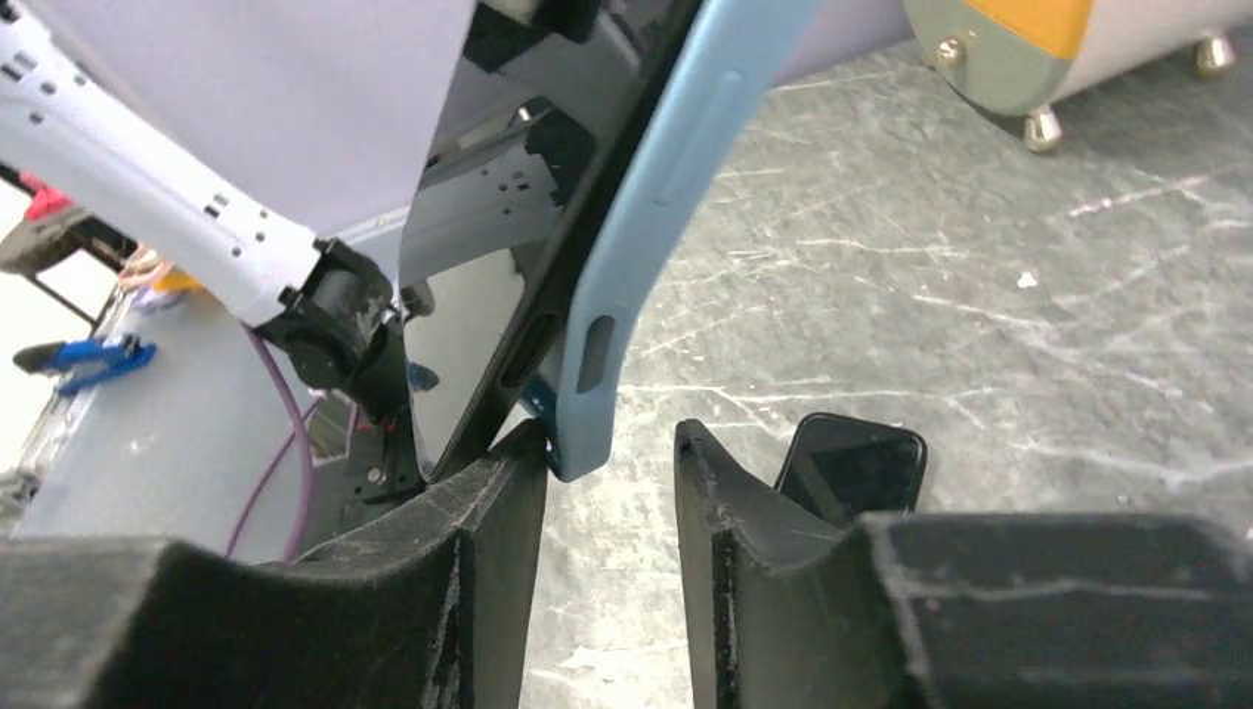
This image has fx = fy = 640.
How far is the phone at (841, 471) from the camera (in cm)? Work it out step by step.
Physical span ≈ 7.5 cm
Opposite edges: (785, 458), (919, 489)
Span in pixels = √((919 − 785)² + (489 − 458)²) = 138 px
Depth = focal length × physical span ÷ span in pixels = 640 × 7.5 ÷ 138 = 34.8 cm
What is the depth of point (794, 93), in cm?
62.5
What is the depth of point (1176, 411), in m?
0.34
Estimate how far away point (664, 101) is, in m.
0.07
